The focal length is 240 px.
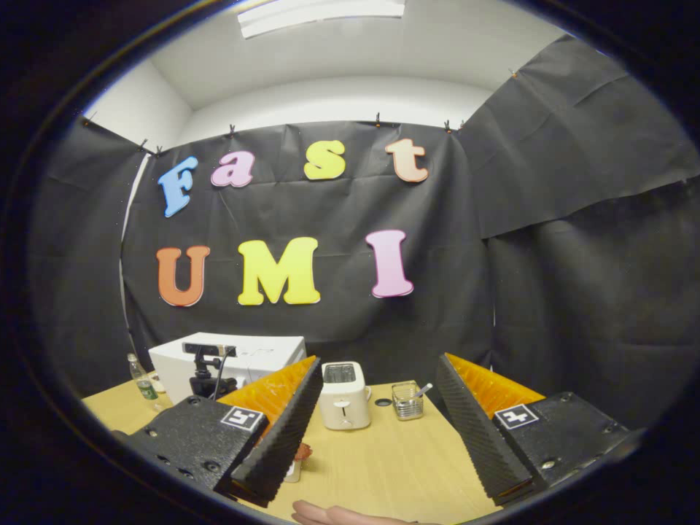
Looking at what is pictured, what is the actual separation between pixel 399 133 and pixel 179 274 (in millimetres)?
1322

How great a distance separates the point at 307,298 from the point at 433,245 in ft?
1.842

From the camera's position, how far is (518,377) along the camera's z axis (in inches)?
23.66

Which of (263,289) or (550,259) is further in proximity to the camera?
(263,289)

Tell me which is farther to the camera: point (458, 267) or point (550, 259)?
point (458, 267)

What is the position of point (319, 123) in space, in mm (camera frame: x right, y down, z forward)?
(-174, -818, 1015)

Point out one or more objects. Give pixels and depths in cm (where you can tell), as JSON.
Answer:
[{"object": "microwave", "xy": [251, 355], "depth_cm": 51.2}, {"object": "food", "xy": [303, 451]}]

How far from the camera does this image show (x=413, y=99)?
3.588ft

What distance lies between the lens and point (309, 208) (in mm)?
951

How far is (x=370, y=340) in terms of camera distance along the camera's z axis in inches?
33.37

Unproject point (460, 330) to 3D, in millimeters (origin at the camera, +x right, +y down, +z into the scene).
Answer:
(437, 309, 822)

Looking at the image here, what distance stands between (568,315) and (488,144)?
2.730ft

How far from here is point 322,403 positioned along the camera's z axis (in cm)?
46.5

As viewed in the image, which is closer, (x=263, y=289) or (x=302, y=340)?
(x=302, y=340)

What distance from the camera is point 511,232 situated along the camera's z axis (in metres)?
0.718

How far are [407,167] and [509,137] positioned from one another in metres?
0.492

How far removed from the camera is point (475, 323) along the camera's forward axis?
2.693ft

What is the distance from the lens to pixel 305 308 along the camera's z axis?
0.886 meters
